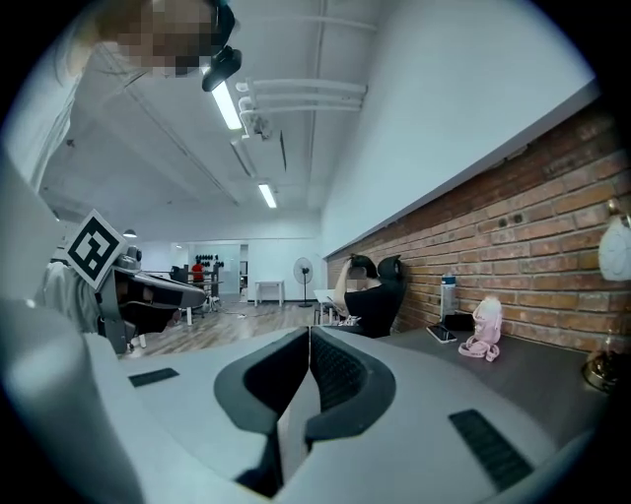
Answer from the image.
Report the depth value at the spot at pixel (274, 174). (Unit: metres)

2.600 metres

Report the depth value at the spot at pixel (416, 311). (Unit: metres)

0.865 metres

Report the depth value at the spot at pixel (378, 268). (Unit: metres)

1.184 metres

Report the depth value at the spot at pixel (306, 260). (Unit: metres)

4.078 metres

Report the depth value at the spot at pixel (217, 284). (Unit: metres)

3.896 metres

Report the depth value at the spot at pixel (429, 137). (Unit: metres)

0.518 metres

